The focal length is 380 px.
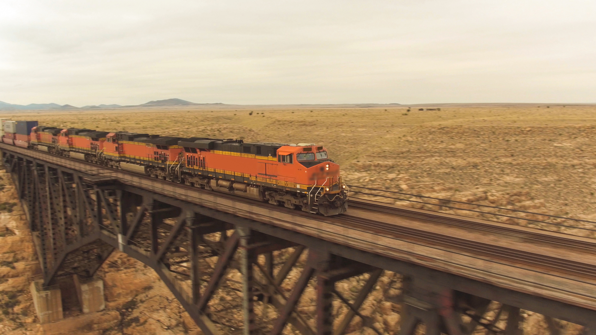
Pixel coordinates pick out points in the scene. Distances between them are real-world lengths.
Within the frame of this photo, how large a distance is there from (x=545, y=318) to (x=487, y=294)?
2709 millimetres

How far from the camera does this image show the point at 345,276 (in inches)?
516

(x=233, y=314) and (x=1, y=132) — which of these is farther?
(x=1, y=132)

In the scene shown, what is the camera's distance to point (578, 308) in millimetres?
8391

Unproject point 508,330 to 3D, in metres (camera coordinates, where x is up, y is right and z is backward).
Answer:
(-4.66, 6.01, -10.88)

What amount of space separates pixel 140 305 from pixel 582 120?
258ft

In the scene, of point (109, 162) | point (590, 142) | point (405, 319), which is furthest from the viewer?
point (590, 142)

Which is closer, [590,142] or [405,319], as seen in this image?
[405,319]

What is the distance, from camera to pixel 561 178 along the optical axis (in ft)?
124

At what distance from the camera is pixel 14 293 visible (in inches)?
1421

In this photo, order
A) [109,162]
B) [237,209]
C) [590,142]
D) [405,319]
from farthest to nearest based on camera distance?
[590,142] → [109,162] → [237,209] → [405,319]

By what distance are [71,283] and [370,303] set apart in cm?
3071

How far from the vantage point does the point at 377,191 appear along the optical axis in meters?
36.9

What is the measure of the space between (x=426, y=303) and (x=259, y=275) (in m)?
10.3

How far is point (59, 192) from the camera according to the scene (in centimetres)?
3275

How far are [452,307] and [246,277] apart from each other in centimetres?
783

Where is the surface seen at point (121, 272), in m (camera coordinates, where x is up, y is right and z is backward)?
(-10.86, -18.20, -39.28)

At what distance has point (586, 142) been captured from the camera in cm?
4997

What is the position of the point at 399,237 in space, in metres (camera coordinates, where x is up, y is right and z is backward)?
(-2.65, 3.83, -14.36)

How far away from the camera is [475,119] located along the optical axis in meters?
78.8

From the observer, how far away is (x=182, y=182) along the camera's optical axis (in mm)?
31047

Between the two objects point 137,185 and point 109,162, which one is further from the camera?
point 109,162

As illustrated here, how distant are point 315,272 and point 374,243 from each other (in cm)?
240
